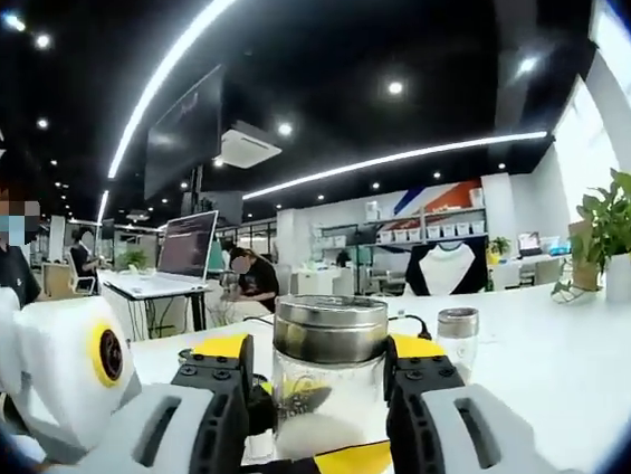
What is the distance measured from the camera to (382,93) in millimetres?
2537

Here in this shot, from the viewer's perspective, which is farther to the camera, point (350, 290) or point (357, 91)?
point (350, 290)

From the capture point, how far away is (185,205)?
1.934 meters

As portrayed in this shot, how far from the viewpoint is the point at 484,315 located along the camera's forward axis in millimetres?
530

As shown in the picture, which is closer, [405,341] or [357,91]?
[405,341]

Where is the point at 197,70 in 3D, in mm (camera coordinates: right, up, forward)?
(-1336, 1846, 1900)

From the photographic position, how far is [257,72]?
2.122 meters

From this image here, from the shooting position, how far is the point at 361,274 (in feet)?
15.534

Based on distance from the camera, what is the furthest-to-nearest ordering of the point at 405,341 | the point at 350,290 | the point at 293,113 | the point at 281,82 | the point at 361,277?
the point at 361,277 > the point at 350,290 > the point at 293,113 > the point at 281,82 > the point at 405,341

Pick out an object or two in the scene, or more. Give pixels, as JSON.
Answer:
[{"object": "potted plant", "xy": [617, 231]}]

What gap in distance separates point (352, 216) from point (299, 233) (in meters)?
1.380

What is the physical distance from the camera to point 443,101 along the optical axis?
2516 millimetres

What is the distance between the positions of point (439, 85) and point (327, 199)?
412.3 cm

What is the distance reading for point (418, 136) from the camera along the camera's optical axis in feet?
11.639

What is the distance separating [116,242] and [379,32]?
716.4 centimetres

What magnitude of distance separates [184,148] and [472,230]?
4.871 m

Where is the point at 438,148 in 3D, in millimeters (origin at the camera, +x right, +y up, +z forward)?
(1928, 1386, 3146)

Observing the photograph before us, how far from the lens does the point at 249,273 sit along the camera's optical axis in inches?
88.05
